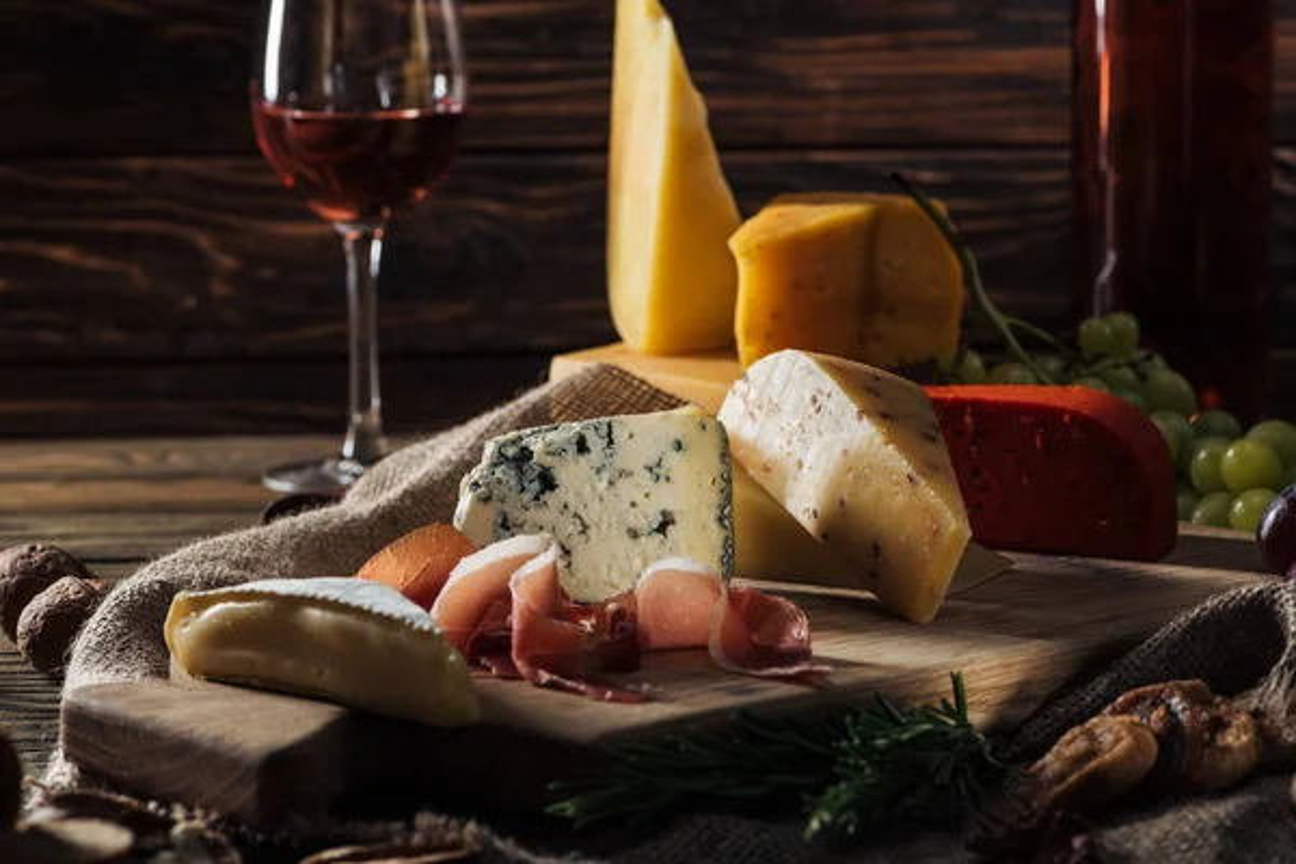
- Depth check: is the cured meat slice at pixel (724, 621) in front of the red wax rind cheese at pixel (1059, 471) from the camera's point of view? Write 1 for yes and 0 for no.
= 1
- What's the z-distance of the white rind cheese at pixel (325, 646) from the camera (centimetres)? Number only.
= 95.5
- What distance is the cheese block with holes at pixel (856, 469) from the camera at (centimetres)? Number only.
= 110.2
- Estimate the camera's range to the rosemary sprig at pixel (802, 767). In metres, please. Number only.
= 0.957
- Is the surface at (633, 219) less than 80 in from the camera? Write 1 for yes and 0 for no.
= 1
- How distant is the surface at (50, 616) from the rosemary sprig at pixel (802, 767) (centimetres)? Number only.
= 30.7
